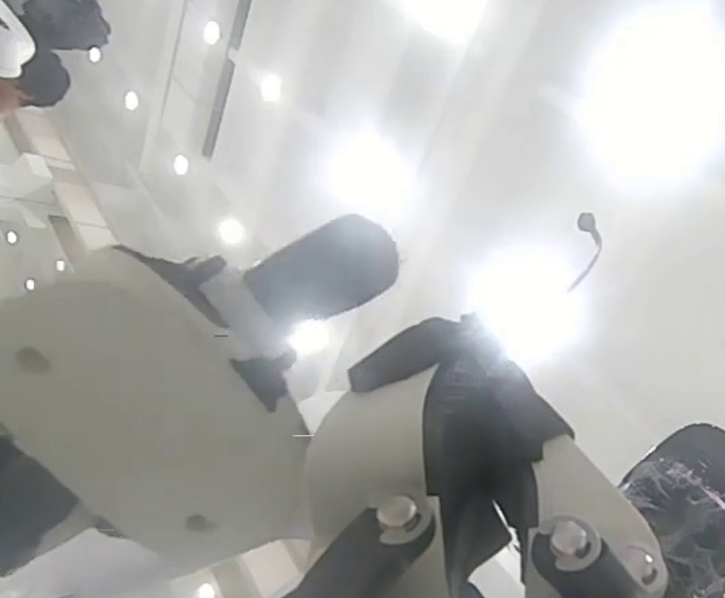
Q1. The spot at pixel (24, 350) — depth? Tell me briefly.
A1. The spot at pixel (24, 350) sits about 0.13 m away.

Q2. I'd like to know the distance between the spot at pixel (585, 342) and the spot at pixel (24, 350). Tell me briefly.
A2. Just about 4.30 m.

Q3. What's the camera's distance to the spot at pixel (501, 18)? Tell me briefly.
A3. Roughly 4.71 m.

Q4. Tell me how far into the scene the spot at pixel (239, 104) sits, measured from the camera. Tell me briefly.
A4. About 6.24 m.

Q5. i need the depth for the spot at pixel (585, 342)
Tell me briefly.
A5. Roughly 4.07 m from the viewpoint.

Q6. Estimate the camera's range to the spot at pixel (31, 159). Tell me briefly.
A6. Looks like 7.04 m.

